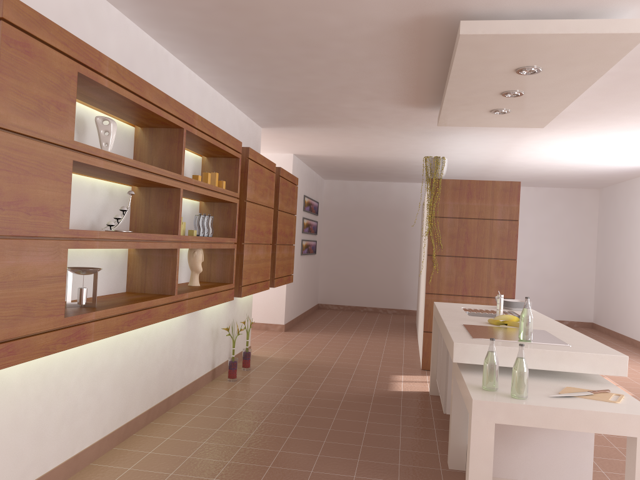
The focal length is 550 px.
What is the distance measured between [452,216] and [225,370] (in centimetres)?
276

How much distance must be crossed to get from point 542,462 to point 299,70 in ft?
9.59

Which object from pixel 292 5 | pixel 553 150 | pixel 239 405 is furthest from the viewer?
pixel 553 150

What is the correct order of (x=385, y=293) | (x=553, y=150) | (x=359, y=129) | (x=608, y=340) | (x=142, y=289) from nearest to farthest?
(x=142, y=289) < (x=359, y=129) < (x=553, y=150) < (x=608, y=340) < (x=385, y=293)

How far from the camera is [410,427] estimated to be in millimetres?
3914

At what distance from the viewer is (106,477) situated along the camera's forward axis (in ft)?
9.36

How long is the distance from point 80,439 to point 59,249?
136 cm

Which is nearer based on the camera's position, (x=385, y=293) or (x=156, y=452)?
(x=156, y=452)

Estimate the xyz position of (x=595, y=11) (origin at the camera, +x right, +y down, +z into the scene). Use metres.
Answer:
(1.38, -1.15, 2.78)

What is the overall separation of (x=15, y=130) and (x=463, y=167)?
713 cm

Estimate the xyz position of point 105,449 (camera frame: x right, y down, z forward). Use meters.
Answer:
(-1.22, 1.20, 3.17)

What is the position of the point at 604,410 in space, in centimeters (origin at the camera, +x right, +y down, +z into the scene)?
(115, 69, 224)

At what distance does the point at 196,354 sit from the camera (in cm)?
451

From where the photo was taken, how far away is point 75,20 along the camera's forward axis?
2.70 metres

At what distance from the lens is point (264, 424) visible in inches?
150

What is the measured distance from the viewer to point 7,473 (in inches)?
94.0

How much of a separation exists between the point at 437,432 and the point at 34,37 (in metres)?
3.33

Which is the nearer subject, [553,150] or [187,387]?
[187,387]

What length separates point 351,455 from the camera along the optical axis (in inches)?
131

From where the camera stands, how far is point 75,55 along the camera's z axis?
2107mm

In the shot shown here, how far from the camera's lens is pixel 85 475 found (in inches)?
113

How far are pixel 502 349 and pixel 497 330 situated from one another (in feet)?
1.71

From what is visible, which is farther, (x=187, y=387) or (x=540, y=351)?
(x=187, y=387)
